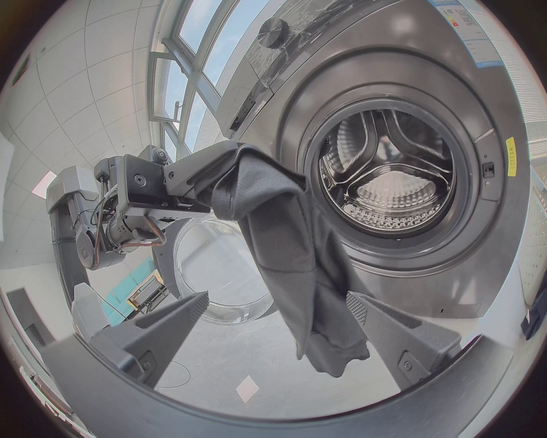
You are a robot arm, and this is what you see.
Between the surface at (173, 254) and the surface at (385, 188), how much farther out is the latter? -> 10.9 cm
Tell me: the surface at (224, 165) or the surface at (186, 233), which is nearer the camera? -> the surface at (224, 165)
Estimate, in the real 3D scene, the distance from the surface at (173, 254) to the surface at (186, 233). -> 8.3 cm
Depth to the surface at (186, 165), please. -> 11.0 cm
